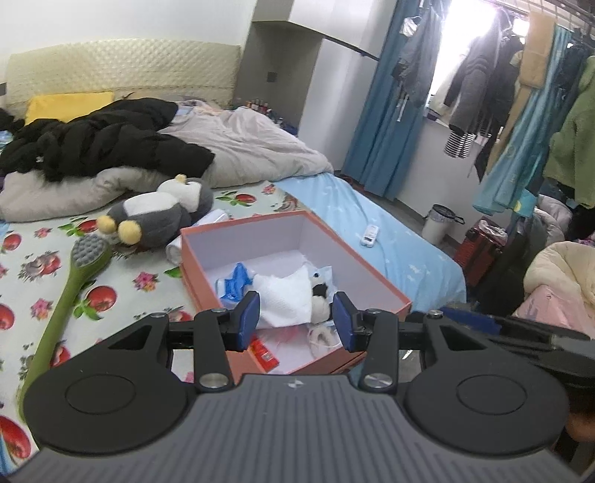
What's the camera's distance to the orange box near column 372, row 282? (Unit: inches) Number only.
21.1
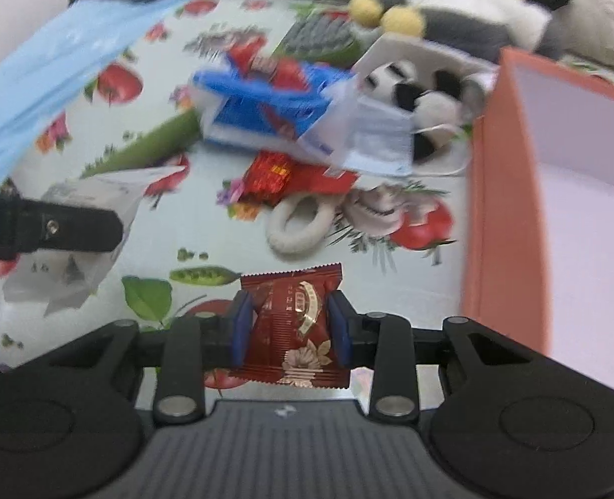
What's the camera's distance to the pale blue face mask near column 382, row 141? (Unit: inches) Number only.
13.5
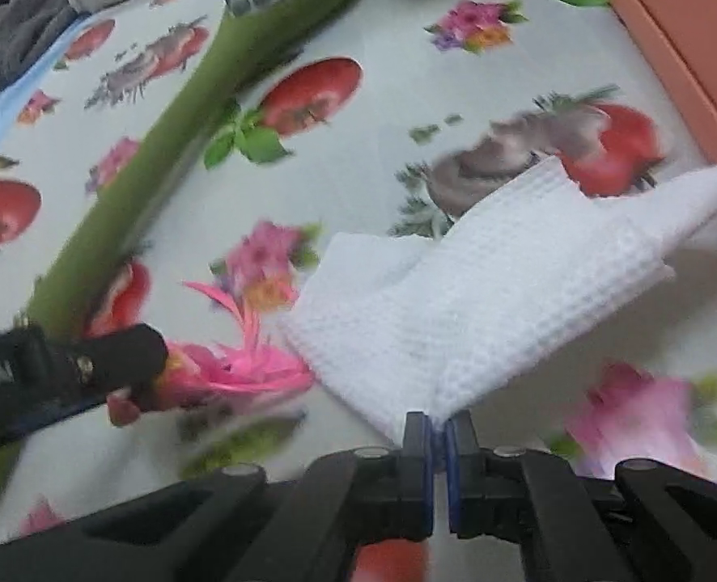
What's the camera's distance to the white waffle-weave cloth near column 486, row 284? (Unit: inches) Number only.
6.5
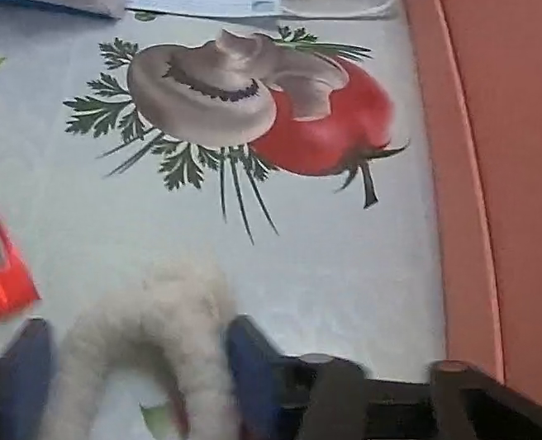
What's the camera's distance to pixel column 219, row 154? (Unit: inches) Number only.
8.3
